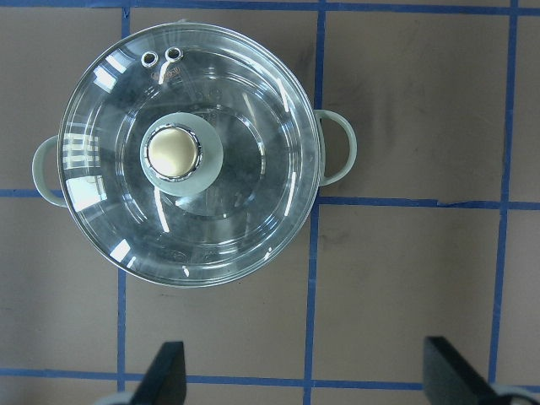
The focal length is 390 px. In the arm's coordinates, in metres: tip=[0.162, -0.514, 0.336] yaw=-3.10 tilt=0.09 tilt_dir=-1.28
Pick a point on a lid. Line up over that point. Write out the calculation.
Lid: pixel (190, 151)
Spot straight below the gripper: (288, 246)
Gap right in the image ~ -0.076 m
Gap up in the image ~ 0.097 m
Image right, in the arm's axes = (cos(yaw), sin(yaw)) = (cos(-3.10), sin(-3.10)) = (-0.999, -0.042)
Image up, in the arm's axes = (-sin(yaw), cos(yaw)) = (0.042, -0.999)
Move = gap right * image right + gap up * image up = -0.076 * (-0.999, -0.042) + 0.097 * (0.042, -0.999) = (0.080, -0.094) m
New position = tip + move = (0.162, -0.514) + (0.080, -0.094) = (0.242, -0.608) m
Length of the move = sqrt(0.080**2 + (-0.094)**2) = 0.123 m
Lined up to begin with (within 0.02 m)? 0.123 >= 0.02, so no
